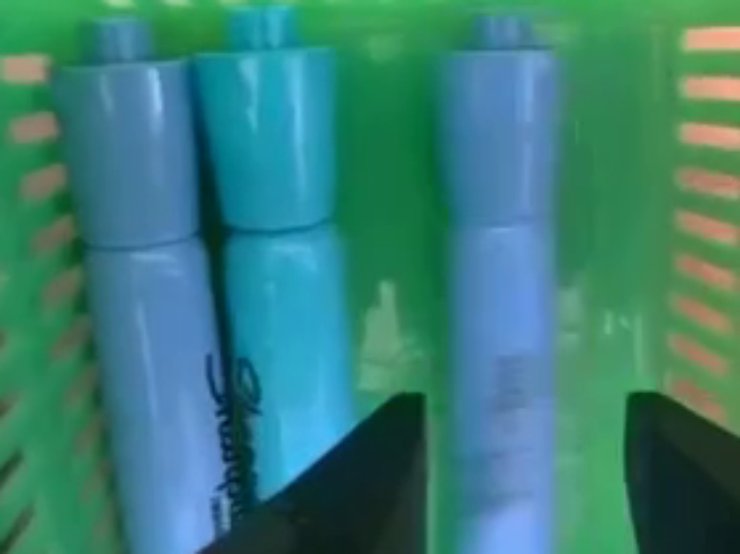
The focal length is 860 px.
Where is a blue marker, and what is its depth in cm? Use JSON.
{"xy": [497, 72], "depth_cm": 11.0}
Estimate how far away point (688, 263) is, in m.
0.14
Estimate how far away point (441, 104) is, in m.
0.12
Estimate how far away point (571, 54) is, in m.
0.13
